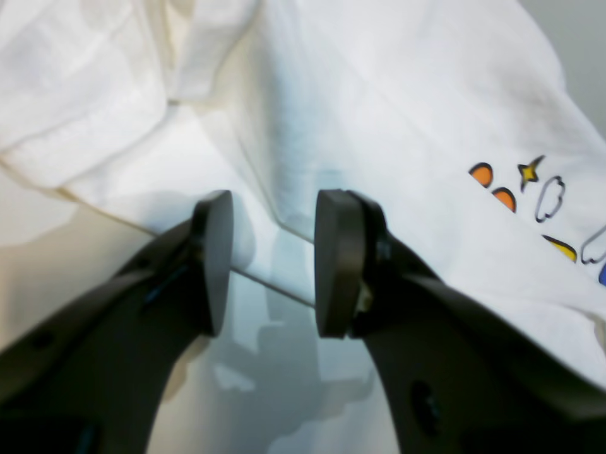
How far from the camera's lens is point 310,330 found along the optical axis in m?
0.182

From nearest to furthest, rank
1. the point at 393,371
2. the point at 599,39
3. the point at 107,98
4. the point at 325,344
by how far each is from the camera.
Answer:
the point at 393,371 → the point at 107,98 → the point at 325,344 → the point at 599,39

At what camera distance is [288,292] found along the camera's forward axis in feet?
0.568

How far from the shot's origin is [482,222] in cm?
23.4

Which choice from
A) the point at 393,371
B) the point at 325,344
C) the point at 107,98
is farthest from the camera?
the point at 325,344

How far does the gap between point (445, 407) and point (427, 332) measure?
14 millimetres

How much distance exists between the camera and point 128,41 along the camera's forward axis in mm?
129

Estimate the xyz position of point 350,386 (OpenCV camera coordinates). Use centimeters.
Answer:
(2.7, 9.2, 19.7)

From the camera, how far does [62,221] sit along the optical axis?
12.5 cm

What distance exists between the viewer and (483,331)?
6.2 centimetres

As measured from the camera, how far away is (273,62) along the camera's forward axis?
15.6 centimetres

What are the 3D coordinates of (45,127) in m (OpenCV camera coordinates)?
(-0.090, -0.035, 0.116)

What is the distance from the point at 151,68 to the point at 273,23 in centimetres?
5.9

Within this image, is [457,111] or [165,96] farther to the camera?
[457,111]

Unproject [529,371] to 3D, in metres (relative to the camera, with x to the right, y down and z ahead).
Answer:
(0.034, 0.022, 0.053)

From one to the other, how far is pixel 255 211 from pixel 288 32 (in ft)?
0.280

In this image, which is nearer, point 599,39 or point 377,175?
point 377,175

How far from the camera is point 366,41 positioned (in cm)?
19.4

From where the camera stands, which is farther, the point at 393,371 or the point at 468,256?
the point at 468,256

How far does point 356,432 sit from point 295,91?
0.193 meters

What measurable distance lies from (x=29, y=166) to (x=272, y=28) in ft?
0.372

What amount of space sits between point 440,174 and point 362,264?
153mm

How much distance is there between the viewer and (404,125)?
20.4 cm
